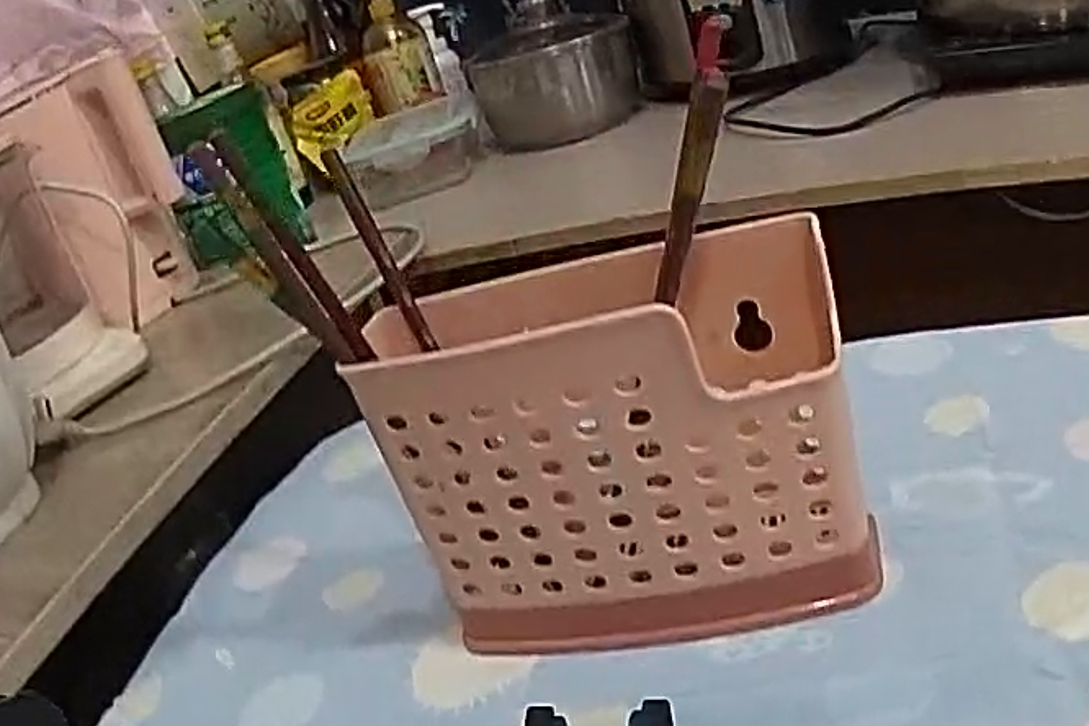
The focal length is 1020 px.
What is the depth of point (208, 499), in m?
0.647
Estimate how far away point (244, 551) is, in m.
0.579
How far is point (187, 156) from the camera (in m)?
0.862
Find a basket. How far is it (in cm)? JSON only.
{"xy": [609, 465], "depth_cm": 37.8}
